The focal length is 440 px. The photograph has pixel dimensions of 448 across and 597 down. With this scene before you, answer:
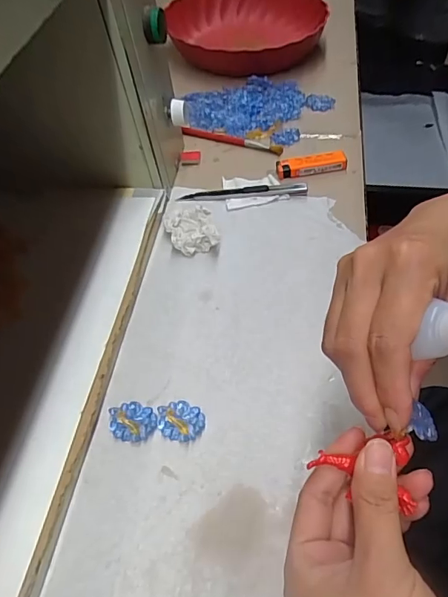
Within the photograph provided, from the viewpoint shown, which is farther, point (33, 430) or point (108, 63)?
point (108, 63)

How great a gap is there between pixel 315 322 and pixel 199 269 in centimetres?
12.9

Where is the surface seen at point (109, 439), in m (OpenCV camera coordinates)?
(-0.085, 0.108, 0.336)

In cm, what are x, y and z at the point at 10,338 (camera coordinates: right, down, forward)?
(-17.5, 3.6, 38.7)

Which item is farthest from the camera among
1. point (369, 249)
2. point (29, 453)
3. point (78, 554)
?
point (29, 453)

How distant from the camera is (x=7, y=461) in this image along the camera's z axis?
32.0 cm

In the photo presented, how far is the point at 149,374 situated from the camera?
369 millimetres

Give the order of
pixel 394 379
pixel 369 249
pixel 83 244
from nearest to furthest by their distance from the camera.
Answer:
pixel 394 379 < pixel 369 249 < pixel 83 244

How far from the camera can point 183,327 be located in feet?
1.305

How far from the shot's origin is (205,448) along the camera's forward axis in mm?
323

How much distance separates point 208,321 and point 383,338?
23.6 cm

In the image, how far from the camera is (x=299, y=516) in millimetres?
189

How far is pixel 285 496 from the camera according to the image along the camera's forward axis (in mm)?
292

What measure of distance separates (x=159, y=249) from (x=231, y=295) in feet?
0.320

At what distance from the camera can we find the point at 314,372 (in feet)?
1.161

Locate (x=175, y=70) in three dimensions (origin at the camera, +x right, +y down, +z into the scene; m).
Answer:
(-0.064, -0.319, 0.665)

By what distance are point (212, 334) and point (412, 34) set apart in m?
0.918

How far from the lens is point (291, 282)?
1.381 feet

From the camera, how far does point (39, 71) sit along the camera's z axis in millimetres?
403

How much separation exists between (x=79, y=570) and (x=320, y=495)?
18.5 cm

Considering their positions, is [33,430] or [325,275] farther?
[325,275]

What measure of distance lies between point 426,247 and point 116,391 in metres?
0.266

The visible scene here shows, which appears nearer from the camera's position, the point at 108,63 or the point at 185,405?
the point at 185,405
